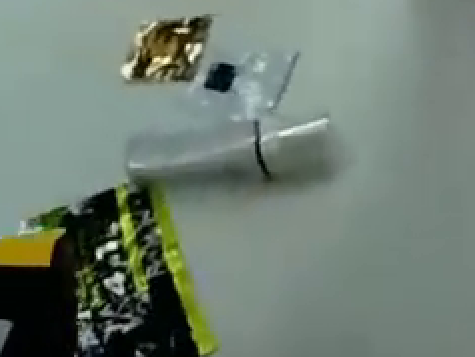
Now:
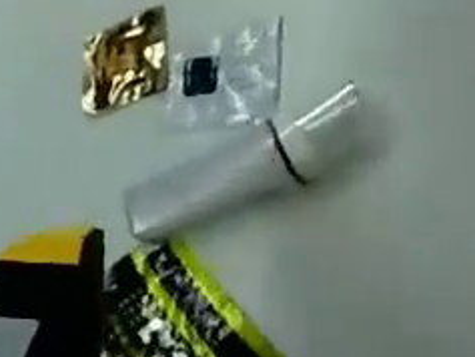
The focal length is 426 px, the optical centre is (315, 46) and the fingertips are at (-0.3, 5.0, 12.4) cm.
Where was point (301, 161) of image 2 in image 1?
[270, 160]
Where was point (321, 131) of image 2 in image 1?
[292, 143]
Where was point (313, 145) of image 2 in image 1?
[283, 151]
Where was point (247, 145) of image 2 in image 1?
[234, 136]
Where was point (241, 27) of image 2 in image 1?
[261, 50]
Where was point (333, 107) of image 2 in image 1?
[308, 129]
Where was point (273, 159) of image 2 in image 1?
[249, 151]
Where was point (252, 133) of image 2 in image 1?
[241, 129]
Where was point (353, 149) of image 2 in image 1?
[315, 163]
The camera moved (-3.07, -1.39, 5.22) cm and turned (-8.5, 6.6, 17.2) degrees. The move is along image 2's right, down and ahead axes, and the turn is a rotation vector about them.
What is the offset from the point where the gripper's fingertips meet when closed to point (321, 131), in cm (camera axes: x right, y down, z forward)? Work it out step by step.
Match in image 1: (292, 143)
Lens distortion: small
Corrected for the turn = (292, 143) rotated by (8.5, -6.6, -17.2) degrees = (264, 89)
Parallax in x = 264 - 321 = -57 px
Pixels from centre = 264 - 315 = -51 px
Depth = (focal length × move right - pixels from centre × move ahead) / parallax = (426 × (-3.07) - (-51) × 5.22) / (-57) = (-1307.82 - (-266.22)) / (-57) = -1041.6 / (-57) = 18.3 cm
Right of the camera = (x - centre x) × depth / focal length = (321 - 315) × 18.3 / 426 = 0.3 cm
Down from the camera = (y - centre y) × depth / focal length = (131 - 46) × 18.3 / 426 = 3.7 cm
From the fingertips = (right, down, depth) - fingertips = (0.3, 3.7, 18.3) - (-0.3, 5.0, 12.4) = (0.6, -1.3, 5.9) cm
Would closing now pinch that exact spot? no
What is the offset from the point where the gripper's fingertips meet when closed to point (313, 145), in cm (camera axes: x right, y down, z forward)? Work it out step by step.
Match in image 1: (283, 151)
Lens distortion: small
Corrected for the turn = (283, 151) rotated by (8.5, -6.6, -17.2) degrees = (258, 99)
Parallax in x = 258 - 313 = -55 px
Pixels from centre = 258 - 315 = -57 px
Depth = (focal length × move right - pixels from centre × move ahead) / parallax = (426 × (-3.07) - (-57) × 5.22) / (-55) = (-1307.82 - (-297.54)) / (-55) = -1010.28 / (-55) = 18.4 cm
Right of the camera = (x - centre x) × depth / focal length = (313 - 315) × 18.4 / 426 = -0.1 cm
Down from the camera = (y - centre y) × depth / focal length = (145 - 46) × 18.4 / 426 = 4.3 cm
From the fingertips = (right, down, depth) - fingertips = (-0.1, 4.3, 18.4) - (-0.3, 5.0, 12.4) = (0.2, -0.7, 6.0) cm
Would closing now pinch that exact spot? no
